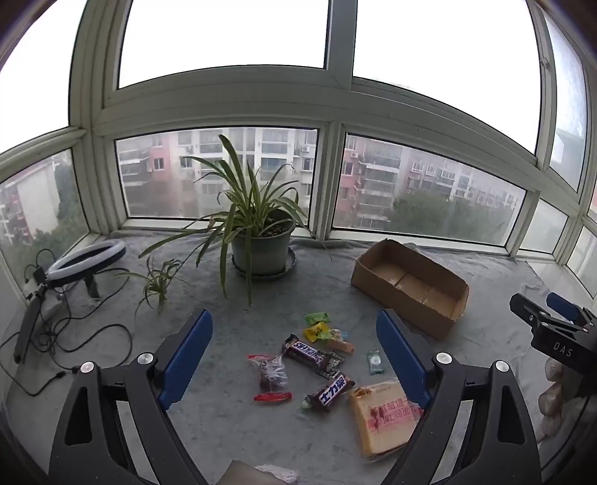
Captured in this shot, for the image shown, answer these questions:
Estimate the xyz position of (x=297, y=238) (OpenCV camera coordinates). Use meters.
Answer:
(0.010, -0.025, 0.634)

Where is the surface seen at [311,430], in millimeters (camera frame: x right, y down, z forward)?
(24, 253, 243)

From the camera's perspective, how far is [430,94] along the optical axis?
44.7 cm

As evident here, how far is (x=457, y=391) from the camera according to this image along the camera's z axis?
2.00 inches

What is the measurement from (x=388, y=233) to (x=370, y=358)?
0.44 m

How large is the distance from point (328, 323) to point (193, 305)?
10.58 inches

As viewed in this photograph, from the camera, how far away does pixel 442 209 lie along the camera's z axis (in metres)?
0.64

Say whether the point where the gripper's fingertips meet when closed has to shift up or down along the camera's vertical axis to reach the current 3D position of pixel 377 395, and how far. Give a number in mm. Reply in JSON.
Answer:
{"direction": "down", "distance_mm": 173}

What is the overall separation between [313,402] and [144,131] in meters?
0.74

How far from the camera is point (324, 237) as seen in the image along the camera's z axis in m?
0.64

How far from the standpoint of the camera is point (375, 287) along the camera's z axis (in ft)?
1.50

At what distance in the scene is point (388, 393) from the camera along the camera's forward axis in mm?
261

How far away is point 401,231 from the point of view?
686 millimetres

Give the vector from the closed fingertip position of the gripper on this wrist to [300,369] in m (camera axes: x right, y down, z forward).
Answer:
(0.011, 0.159, 0.199)

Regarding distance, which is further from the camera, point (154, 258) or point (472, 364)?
point (154, 258)

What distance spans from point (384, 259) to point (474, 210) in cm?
43.2

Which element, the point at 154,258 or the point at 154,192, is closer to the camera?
the point at 154,258

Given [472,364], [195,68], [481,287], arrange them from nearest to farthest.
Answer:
1. [472,364]
2. [195,68]
3. [481,287]

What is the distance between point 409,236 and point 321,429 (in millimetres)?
628

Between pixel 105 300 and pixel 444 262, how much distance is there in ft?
3.09

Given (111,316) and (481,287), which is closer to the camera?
(111,316)

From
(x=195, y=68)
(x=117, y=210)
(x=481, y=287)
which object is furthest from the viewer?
(x=117, y=210)

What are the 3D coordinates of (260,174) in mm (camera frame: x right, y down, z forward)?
(-90, -199, 592)

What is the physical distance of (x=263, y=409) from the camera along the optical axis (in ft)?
0.88

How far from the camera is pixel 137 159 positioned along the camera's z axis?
0.55 m

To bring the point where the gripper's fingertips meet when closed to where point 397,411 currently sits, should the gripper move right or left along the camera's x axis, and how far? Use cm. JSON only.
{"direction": "right", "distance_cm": 14.4}

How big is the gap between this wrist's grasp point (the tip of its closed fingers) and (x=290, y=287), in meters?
0.36
